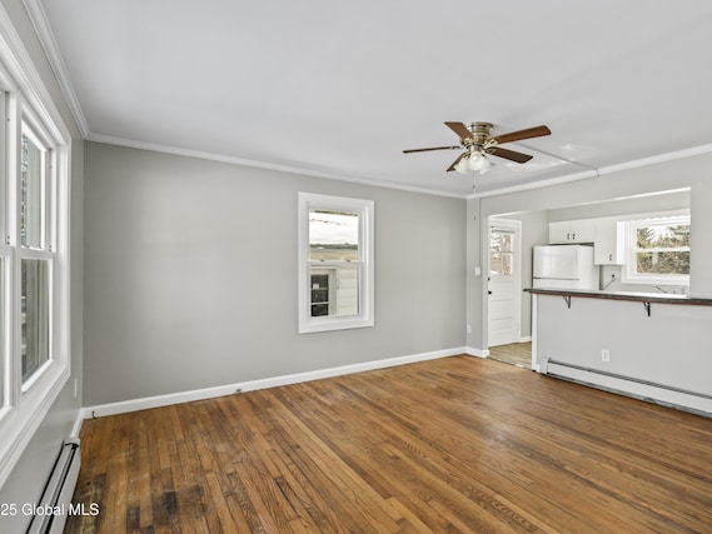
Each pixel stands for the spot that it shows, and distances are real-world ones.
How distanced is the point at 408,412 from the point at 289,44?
3078 mm

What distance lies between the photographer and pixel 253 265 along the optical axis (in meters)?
4.21

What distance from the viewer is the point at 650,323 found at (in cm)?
389

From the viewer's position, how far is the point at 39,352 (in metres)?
2.40

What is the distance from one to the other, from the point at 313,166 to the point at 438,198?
212 cm

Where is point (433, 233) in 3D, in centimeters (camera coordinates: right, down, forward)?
(114, -49, 561)

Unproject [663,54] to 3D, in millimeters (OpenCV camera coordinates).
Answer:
(1625, -1123, 1981)

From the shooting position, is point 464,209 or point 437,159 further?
point 464,209

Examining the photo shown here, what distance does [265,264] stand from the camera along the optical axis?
168 inches

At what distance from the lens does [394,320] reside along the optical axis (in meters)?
5.28

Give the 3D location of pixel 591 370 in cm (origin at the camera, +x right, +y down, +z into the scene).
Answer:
(272, 120, 436)

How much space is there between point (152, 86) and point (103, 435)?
2.65 meters

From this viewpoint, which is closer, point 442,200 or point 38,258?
point 38,258

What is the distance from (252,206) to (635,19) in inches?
137

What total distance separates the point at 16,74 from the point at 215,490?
2334 millimetres

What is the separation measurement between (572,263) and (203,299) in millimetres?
5519

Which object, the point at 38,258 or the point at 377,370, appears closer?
the point at 38,258

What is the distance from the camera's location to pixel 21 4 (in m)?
1.70

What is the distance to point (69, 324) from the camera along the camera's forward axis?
2762 mm

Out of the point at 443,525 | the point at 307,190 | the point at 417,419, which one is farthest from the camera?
the point at 307,190

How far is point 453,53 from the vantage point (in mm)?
2048

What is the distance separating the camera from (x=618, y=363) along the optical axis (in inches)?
163

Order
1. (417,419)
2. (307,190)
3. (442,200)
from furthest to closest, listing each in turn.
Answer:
(442,200) > (307,190) > (417,419)
